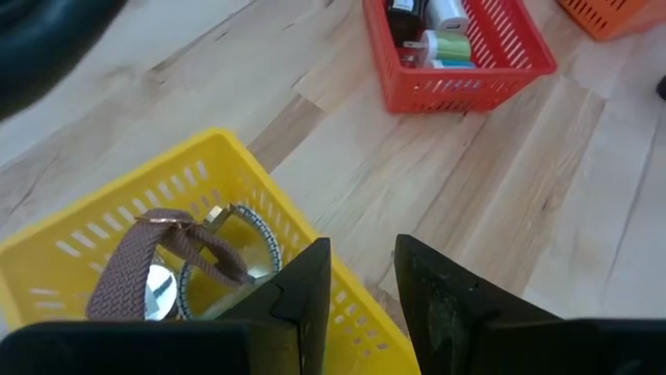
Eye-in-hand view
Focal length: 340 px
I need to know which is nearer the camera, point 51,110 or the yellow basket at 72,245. the yellow basket at 72,245
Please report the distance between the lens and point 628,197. approximately 25 cm
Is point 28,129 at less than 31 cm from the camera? yes
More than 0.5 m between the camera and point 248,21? no
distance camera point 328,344 approximately 18 cm
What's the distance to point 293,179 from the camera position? approximately 23 cm
